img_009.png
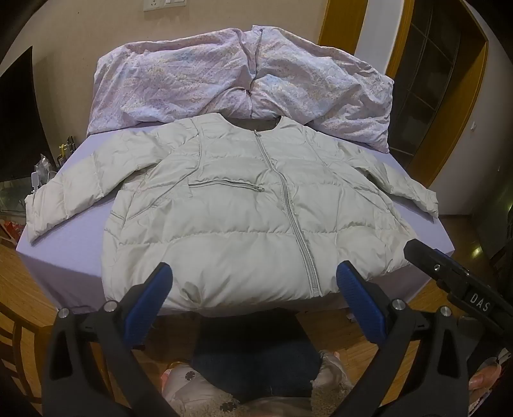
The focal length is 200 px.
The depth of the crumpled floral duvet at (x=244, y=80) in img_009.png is 22 in.
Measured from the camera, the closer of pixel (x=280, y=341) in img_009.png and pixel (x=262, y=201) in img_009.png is pixel (x=262, y=201) in img_009.png.
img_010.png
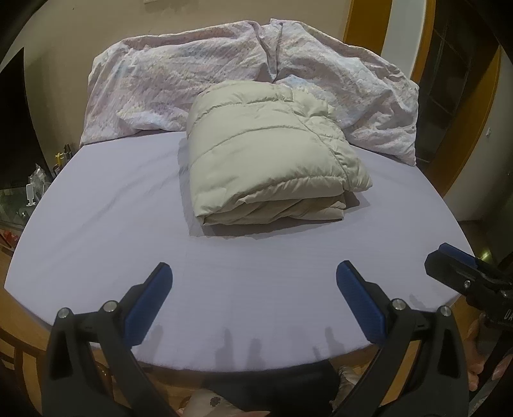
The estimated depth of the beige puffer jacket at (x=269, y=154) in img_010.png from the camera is 10 in.
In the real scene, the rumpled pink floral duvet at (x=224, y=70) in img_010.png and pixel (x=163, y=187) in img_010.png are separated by 14 in, point to point.
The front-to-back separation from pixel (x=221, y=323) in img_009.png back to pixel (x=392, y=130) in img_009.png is 28 in.
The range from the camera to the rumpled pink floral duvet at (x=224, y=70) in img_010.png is 16 in.
